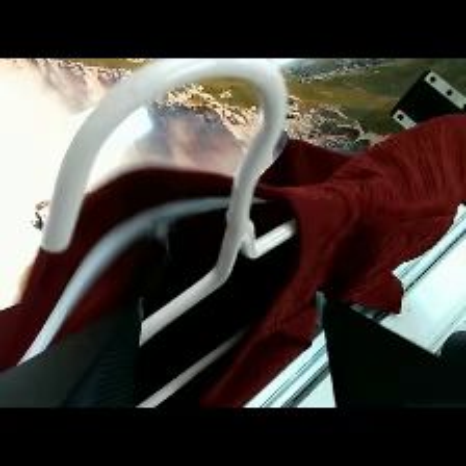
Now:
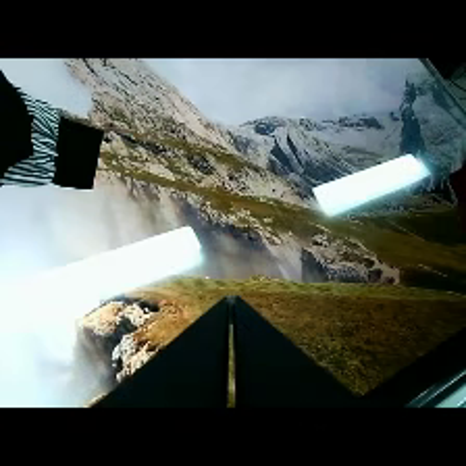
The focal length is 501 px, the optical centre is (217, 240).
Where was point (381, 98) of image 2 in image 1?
out of view
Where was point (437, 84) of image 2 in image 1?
out of view
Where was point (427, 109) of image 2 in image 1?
out of view
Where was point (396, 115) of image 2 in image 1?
out of view
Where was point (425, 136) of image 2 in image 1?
out of view
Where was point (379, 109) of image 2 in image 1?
out of view
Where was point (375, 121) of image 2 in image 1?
out of view
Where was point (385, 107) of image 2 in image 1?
out of view
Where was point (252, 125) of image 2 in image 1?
out of view
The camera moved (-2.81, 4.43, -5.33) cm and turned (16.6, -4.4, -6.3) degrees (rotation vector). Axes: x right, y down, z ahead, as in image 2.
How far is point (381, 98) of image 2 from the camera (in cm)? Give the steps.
Same point in image 1: out of view, so can't triangulate
Depth by eye ~ 101.1 cm
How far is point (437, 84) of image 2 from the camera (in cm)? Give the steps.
Same point in image 1: out of view, so can't triangulate
Depth by eye ~ 109.8 cm
